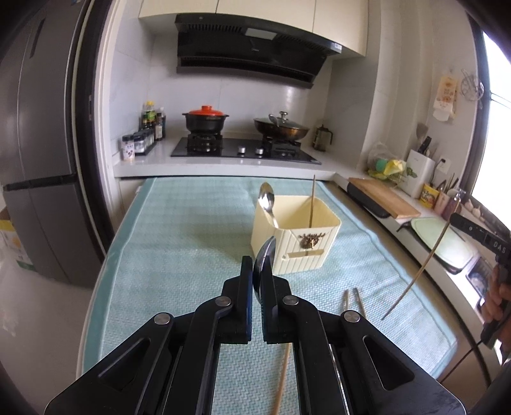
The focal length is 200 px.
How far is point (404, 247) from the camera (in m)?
0.550
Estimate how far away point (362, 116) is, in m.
0.949
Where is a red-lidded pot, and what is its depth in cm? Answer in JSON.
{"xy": [206, 120], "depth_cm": 88.9}
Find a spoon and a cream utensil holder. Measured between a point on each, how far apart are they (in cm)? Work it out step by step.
Spoon: at (267, 196), depth ~ 42.8 cm
Cream utensil holder: at (302, 248), depth ~ 38.1 cm
Gap in the image plane ~ 12.6 cm
Depth gap = 42.8 - 38.1 = 4.7 cm
Straight-line distance = sqrt(gap in the image plane**2 + depth gap**2) = sqrt(12.6**2 + 4.7**2) = 13.4 cm
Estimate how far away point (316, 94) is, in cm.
123.5
